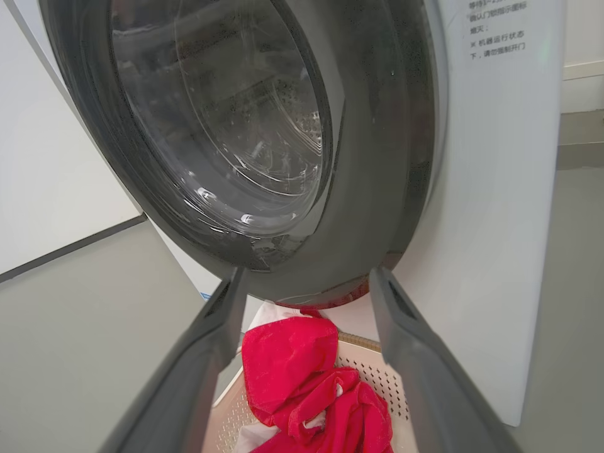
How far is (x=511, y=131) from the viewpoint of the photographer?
0.196 m

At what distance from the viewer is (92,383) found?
2.390 ft

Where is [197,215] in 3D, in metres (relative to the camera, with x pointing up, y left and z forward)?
(0.016, 0.153, 0.444)

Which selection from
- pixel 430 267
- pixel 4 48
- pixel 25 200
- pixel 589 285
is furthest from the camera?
pixel 25 200

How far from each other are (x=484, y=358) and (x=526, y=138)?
0.805 ft

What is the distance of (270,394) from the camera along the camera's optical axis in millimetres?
428

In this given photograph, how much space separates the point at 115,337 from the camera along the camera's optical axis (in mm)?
856

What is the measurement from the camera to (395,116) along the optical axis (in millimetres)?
188

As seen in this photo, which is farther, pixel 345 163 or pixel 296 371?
pixel 296 371

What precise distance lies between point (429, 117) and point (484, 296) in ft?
0.616

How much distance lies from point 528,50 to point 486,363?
0.998 feet

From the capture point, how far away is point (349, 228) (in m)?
0.267

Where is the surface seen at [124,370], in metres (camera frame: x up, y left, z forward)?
(-0.350, 0.430, 0.727)

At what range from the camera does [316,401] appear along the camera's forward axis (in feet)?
1.351

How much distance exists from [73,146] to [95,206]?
322mm

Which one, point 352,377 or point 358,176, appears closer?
point 358,176

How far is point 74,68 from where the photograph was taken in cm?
36.8

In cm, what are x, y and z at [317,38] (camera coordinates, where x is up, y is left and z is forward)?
(11.8, -1.0, 19.0)

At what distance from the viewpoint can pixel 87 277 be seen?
4.101 feet

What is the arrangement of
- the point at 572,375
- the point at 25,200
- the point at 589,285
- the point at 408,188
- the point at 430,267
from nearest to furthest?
the point at 408,188
the point at 430,267
the point at 572,375
the point at 589,285
the point at 25,200

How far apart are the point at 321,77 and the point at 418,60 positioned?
0.064 m

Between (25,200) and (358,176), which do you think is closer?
(358,176)

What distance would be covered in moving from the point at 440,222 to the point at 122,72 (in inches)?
15.89
